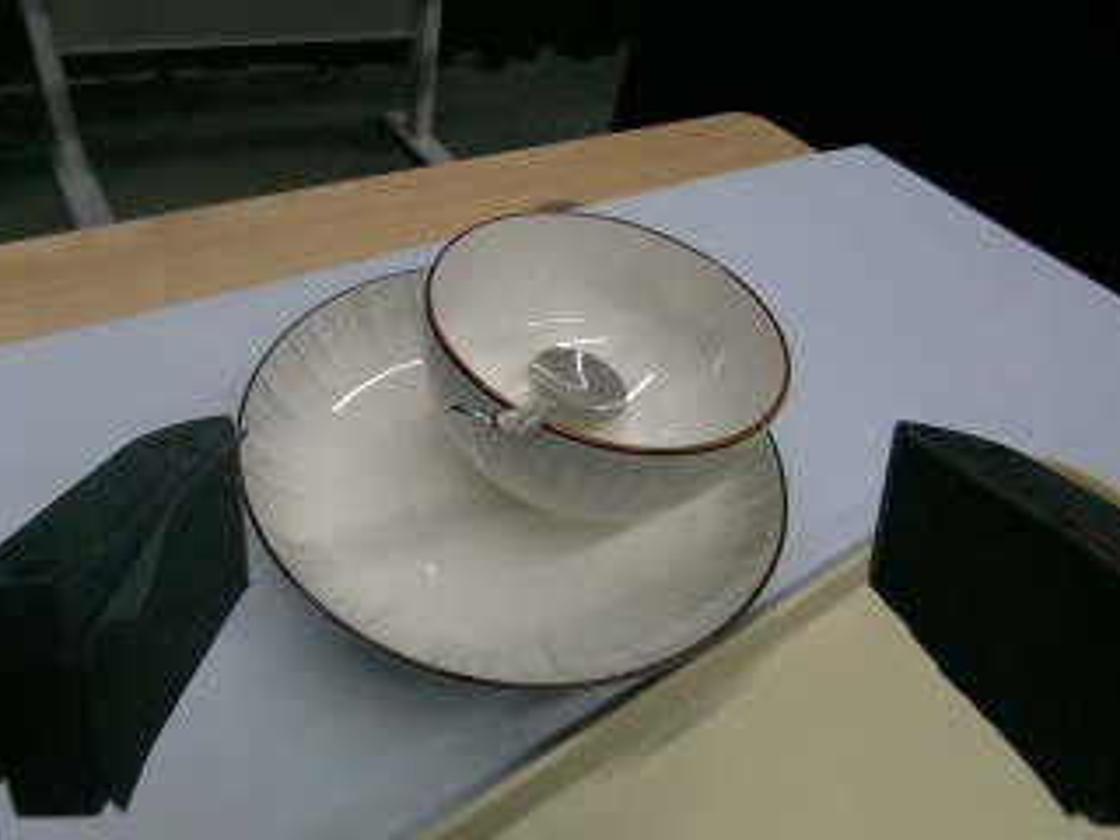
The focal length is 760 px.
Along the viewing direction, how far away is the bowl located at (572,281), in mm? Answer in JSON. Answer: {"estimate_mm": 275}
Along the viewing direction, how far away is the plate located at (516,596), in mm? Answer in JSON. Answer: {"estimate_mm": 238}
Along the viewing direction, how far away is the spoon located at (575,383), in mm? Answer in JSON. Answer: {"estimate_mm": 267}
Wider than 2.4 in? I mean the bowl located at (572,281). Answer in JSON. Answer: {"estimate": true}
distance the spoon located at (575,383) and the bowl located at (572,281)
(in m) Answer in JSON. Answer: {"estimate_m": 0.038}
